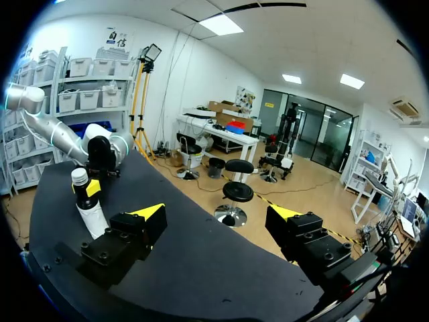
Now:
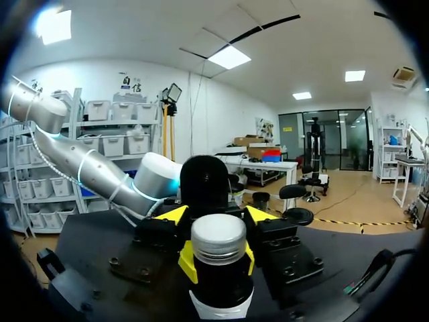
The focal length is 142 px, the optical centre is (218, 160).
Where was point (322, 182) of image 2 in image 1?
[284, 165]
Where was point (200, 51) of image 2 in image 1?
[192, 14]
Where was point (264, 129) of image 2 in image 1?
[244, 99]
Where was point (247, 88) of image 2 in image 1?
[236, 57]
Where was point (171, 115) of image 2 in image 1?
[148, 72]
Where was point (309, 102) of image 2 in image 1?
[298, 87]
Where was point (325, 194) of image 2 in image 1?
[284, 178]
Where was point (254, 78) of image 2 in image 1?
[245, 49]
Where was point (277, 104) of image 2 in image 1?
[265, 79]
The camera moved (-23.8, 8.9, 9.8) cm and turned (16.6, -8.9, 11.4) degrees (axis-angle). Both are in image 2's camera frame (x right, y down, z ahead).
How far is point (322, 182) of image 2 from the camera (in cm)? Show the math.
In image 1: (284, 165)
Lens distortion: too large to triangulate
Estimated depth ~ 205.6 cm
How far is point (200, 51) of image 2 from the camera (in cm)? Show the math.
In image 1: (192, 14)
Lens distortion: too large to triangulate
Estimated depth ~ 173.9 cm
